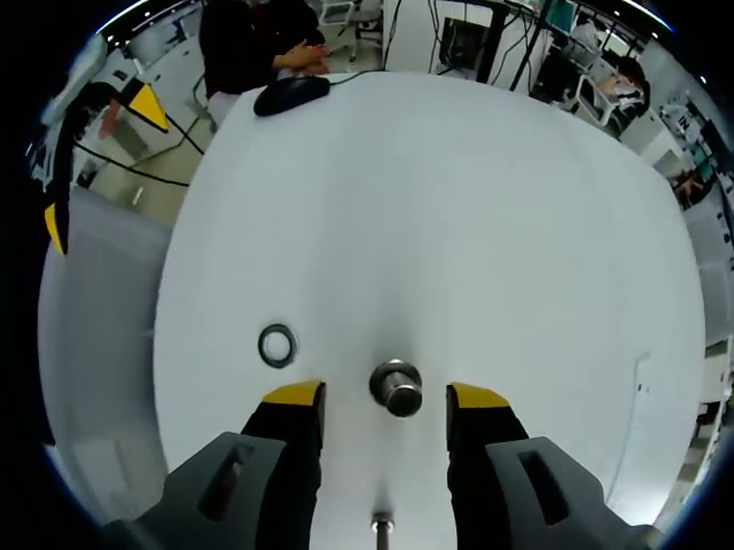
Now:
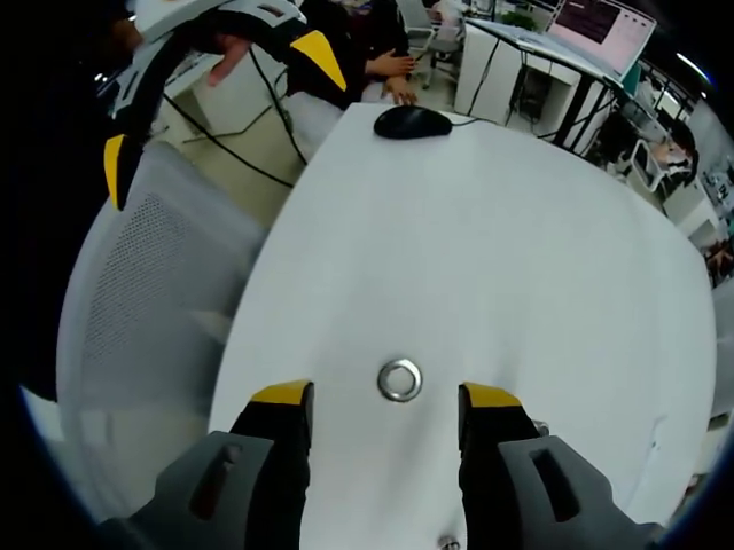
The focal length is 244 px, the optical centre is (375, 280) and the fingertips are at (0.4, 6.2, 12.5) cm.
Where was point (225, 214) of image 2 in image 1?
[139, 231]
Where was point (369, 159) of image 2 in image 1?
[253, 141]
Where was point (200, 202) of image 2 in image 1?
[115, 228]
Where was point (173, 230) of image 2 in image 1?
[102, 257]
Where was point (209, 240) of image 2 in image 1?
[127, 257]
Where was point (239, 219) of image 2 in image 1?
[150, 231]
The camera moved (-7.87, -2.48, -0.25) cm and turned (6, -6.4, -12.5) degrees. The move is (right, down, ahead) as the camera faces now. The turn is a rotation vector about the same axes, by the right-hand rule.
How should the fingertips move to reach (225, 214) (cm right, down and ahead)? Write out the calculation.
In image 1: (139, 231)
Lens distortion: too large to triangulate
Depth ≈ 20.4 cm
Right of the camera ≈ -15.1 cm
Down from the camera ≈ -6.6 cm
From the fingertips = (right, down, depth) − fingertips = (-15.1, -6.6, 20.4) − (0.4, 6.2, 12.5) = (-15.5, -12.8, 7.9) cm
Between the fingers? no
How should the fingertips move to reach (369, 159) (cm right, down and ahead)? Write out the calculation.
In image 1: (253, 141)
Lens distortion: too large to triangulate
Depth ≈ 27.0 cm
Right of the camera ≈ -0.7 cm
Down from the camera ≈ -14.6 cm
From the fingertips = (right, down, depth) − fingertips = (-0.7, -14.6, 27.0) − (0.4, 6.2, 12.5) = (-1.1, -20.8, 14.5) cm
Between the fingers? no
